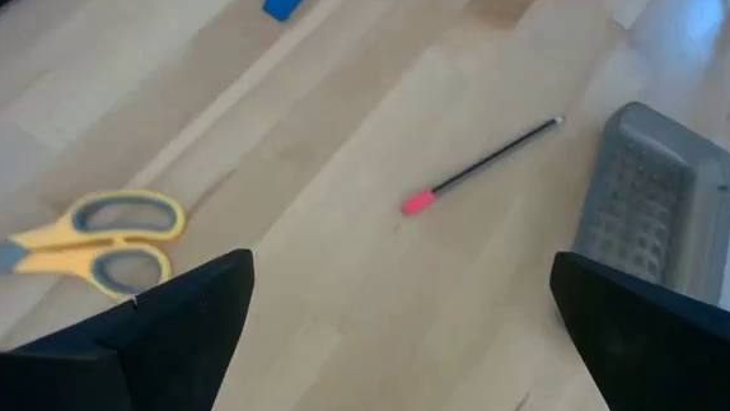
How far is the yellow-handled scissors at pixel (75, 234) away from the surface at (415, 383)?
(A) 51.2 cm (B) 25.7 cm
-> (B)
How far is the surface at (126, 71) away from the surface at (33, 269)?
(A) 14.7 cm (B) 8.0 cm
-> (A)
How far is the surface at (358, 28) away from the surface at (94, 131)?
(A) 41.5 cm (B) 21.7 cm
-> (B)
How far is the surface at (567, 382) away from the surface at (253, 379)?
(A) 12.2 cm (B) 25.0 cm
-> (B)
